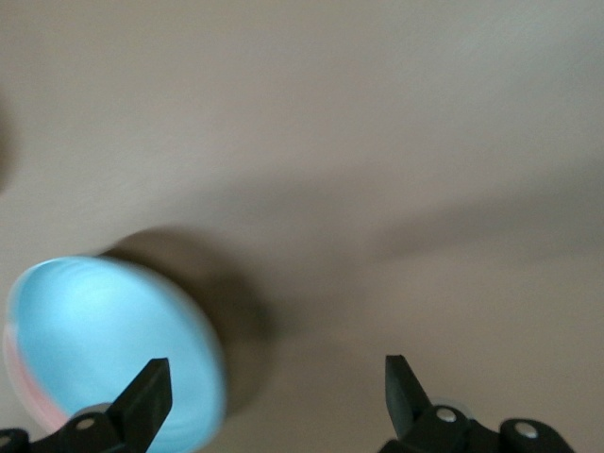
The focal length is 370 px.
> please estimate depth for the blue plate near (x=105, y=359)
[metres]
0.328 m
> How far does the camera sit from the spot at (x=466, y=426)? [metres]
0.100 m
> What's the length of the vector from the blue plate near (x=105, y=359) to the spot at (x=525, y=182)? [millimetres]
370 mm
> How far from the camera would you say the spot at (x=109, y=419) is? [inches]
4.2 in
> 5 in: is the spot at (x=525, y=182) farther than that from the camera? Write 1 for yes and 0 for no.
1
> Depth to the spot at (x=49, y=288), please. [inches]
11.9 in
